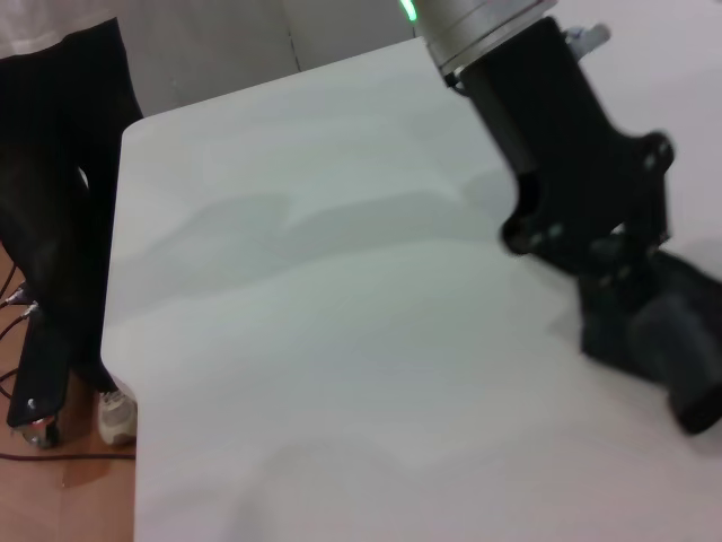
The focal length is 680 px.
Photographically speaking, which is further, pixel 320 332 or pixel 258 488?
pixel 320 332

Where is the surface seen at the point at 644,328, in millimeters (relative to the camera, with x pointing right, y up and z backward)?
(121, -24, -301)

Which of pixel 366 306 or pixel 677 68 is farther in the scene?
pixel 677 68

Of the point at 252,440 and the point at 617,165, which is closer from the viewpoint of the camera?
the point at 617,165

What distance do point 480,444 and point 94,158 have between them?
1119mm

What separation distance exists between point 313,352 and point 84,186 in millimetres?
988

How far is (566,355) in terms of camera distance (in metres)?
0.348

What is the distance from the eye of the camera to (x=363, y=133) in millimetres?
590

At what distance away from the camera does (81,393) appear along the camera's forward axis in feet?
5.020

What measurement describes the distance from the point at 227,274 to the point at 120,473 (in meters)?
1.032

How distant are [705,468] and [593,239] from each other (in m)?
0.105

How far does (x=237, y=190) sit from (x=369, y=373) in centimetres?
24.6

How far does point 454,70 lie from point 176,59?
1.768 m

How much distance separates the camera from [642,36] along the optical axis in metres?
0.642

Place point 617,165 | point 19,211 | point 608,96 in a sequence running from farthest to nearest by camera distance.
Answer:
1. point 19,211
2. point 608,96
3. point 617,165

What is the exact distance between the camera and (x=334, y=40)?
6.539ft

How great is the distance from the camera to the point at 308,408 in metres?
0.350

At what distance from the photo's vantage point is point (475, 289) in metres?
0.400

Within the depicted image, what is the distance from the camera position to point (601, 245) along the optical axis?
30.7cm

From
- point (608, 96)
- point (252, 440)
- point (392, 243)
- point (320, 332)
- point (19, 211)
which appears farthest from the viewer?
point (19, 211)

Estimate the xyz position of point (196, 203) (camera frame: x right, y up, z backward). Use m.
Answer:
(-0.137, 0.055, -0.544)

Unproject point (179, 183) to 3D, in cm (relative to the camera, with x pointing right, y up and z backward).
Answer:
(-15.9, 7.6, -57.7)

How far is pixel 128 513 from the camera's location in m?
1.257
